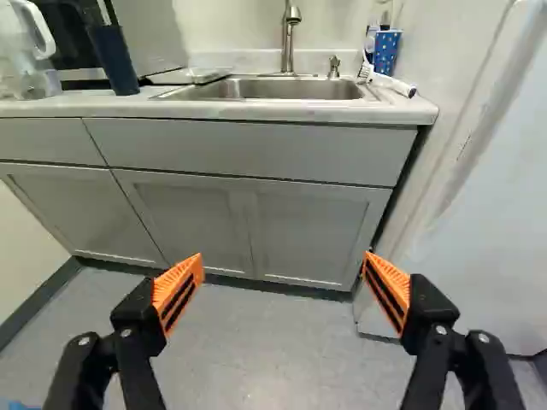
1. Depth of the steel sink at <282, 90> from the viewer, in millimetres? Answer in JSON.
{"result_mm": 868}
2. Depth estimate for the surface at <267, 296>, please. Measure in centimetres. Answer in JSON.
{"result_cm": 99.5}
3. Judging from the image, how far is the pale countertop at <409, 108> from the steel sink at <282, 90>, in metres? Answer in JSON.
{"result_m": 0.583}
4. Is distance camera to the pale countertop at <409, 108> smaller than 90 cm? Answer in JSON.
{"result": true}
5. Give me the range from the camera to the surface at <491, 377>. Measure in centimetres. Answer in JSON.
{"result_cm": 8.2}
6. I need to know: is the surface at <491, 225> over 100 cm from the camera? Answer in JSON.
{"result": false}
